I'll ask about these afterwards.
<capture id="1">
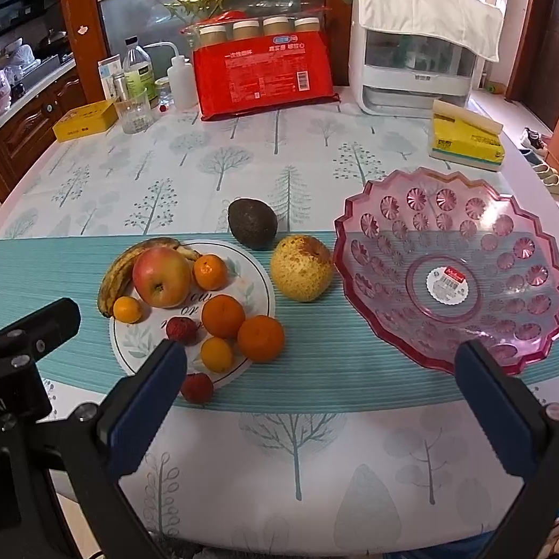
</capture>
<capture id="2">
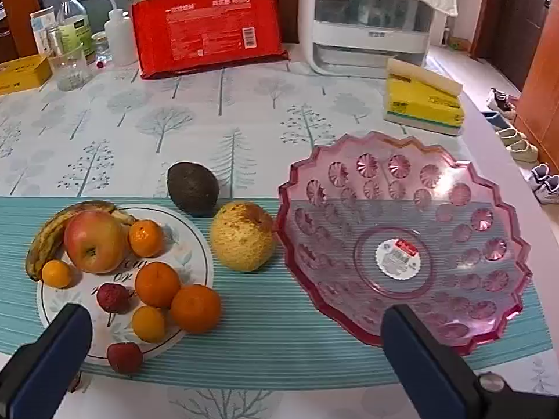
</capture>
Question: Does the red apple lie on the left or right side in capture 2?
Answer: left

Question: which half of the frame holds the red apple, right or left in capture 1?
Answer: left

